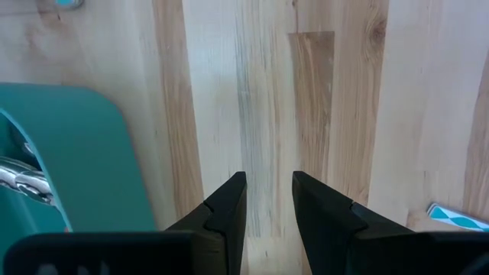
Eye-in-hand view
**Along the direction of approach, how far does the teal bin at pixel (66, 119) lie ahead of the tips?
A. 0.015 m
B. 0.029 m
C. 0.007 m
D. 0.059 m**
D.

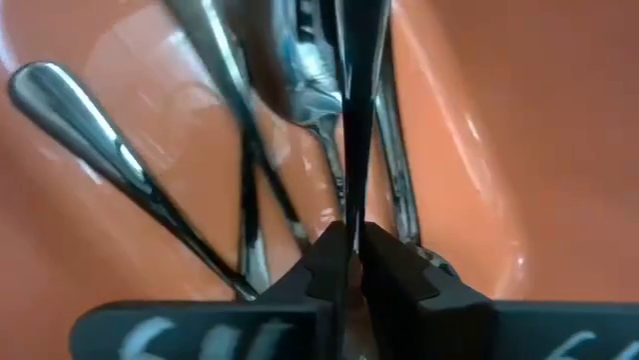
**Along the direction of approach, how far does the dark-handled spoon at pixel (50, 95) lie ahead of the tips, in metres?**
0.013 m

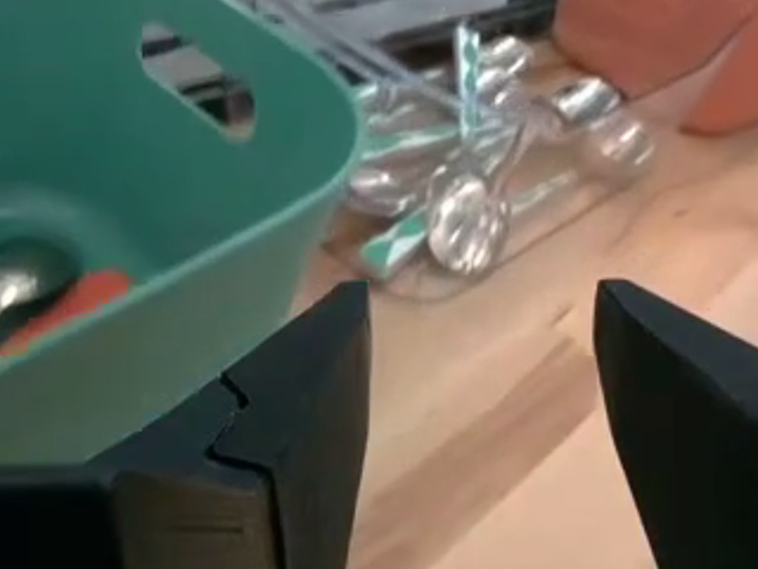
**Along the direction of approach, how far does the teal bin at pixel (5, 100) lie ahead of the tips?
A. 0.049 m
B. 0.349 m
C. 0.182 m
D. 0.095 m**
C.

